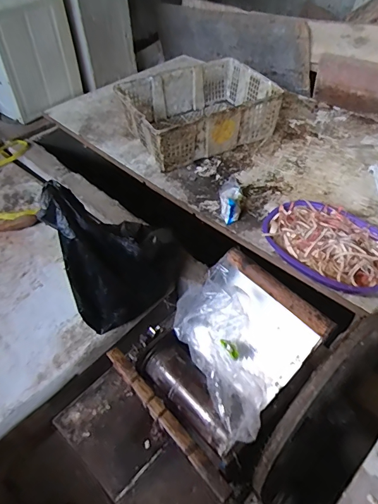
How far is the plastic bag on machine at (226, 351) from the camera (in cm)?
52.2
